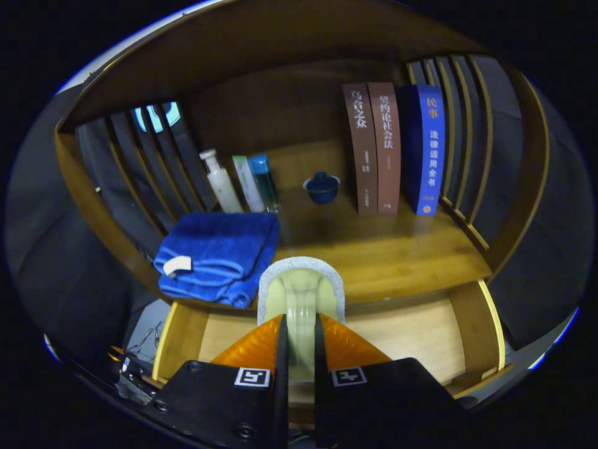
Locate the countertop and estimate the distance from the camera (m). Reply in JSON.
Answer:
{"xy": [397, 255], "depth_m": 0.268}

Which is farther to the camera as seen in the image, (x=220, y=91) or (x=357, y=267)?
(x=220, y=91)

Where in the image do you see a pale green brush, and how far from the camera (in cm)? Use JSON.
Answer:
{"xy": [301, 293], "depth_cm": 13.6}

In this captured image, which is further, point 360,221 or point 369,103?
point 360,221

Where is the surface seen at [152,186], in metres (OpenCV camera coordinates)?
(-0.265, -0.083, 0.294)

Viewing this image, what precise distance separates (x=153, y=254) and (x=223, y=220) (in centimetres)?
114.7

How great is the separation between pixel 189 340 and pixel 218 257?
0.221 m

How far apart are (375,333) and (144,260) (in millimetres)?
404

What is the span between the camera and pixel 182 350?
0.250 metres

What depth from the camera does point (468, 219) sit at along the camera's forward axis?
249 mm

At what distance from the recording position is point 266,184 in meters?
0.390

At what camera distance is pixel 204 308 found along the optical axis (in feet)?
1.170

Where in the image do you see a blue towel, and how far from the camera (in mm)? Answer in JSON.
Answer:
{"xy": [220, 255], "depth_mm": 258}

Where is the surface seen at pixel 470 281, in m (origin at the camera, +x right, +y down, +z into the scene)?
(0.235, 0.086, 0.193)

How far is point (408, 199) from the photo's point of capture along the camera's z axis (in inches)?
14.09

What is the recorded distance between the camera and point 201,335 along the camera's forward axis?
1.050ft

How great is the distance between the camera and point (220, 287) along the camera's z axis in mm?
245

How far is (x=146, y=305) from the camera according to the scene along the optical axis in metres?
0.940

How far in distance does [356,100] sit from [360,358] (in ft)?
1.042

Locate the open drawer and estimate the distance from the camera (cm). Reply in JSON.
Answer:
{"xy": [416, 330], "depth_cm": 25.8}

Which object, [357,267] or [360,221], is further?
[360,221]
